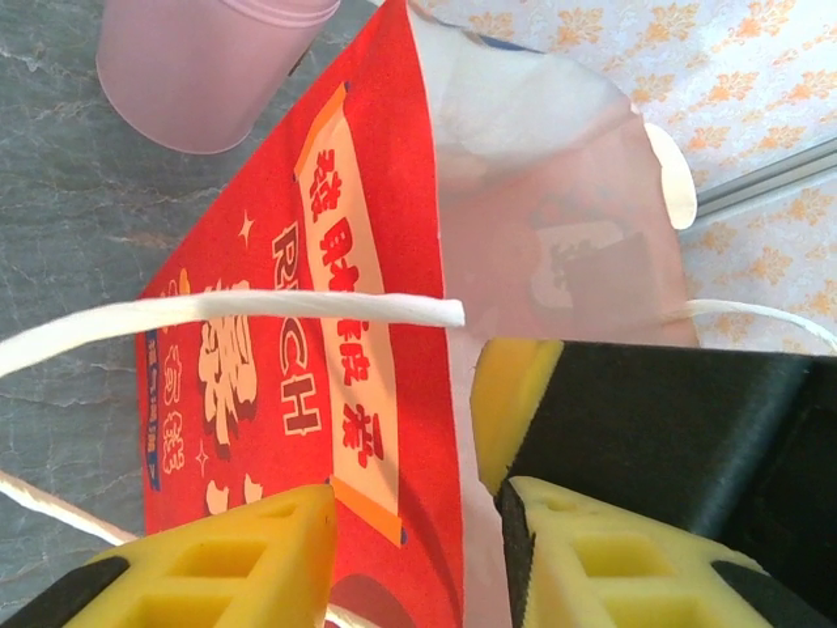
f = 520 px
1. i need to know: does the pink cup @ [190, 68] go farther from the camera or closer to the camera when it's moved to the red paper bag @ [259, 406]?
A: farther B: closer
B
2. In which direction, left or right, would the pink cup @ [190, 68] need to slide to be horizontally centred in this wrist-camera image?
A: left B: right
B
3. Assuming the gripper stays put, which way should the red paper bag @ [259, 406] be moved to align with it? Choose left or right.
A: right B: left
A
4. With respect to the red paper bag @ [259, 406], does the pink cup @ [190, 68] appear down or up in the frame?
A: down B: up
B
